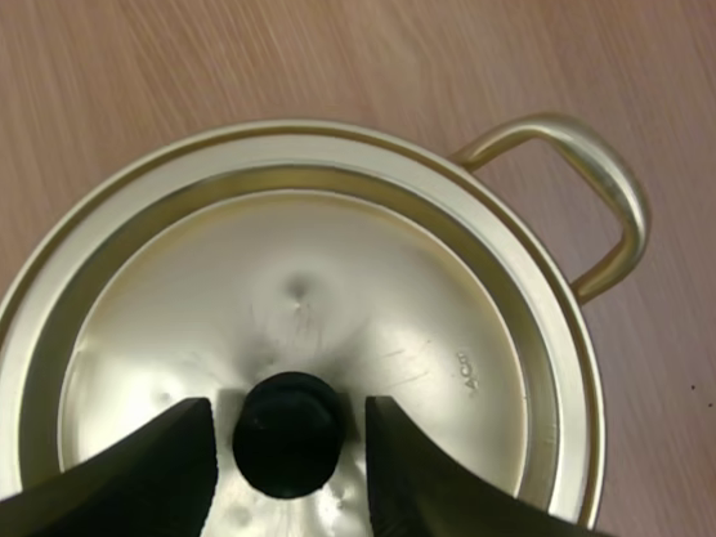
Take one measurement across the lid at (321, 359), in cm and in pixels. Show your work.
Real span ≈ 16.9 cm
Opposite edges: (20, 275), (601, 438)
Apparent span = √((601 - 20)² + (438 - 275)²) = 603 px
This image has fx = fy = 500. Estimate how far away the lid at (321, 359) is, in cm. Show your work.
Distance = focal length · real span / apparent span = 500 · 16.9 / 603 = 14.0 cm
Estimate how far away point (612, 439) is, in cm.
21.1
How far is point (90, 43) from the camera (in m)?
0.21
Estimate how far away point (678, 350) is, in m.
0.21
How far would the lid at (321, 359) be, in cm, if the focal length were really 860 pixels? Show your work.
Distance = focal length · real span / apparent span = 860 · 16.9 / 603 = 24.1 cm
